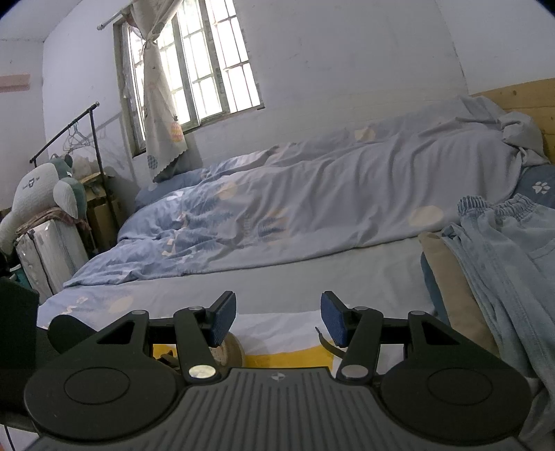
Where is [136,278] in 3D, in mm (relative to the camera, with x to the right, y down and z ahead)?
(-443, 138, 726)

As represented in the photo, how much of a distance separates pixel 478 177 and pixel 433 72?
2.903 feet

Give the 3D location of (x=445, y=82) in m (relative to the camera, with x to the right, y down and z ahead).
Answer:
(0.920, -0.833, 1.006)

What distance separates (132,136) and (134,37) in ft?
2.676

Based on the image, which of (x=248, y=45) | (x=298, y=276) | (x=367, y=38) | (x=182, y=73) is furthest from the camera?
(x=182, y=73)

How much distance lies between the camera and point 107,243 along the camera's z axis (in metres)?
1.389

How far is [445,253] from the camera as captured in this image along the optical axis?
0.334 metres

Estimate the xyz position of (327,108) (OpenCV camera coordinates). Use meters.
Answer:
(0.257, -0.648, 1.207)

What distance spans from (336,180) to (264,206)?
0.253m

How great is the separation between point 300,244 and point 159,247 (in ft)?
1.790

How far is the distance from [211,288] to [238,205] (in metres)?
0.387

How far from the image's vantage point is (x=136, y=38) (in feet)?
4.233

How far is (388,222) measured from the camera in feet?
2.200

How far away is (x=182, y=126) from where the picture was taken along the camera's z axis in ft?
4.713

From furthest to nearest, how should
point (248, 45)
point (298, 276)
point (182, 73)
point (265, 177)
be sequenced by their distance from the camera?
point (182, 73) → point (248, 45) → point (265, 177) → point (298, 276)

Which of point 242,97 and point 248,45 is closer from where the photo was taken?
point 248,45

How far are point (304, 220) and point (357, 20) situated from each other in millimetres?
1194

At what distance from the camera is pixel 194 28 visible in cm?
125.6

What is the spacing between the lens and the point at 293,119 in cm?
126.3

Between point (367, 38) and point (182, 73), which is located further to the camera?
point (182, 73)

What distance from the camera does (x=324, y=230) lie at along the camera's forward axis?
0.741 metres

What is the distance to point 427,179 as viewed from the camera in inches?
26.51
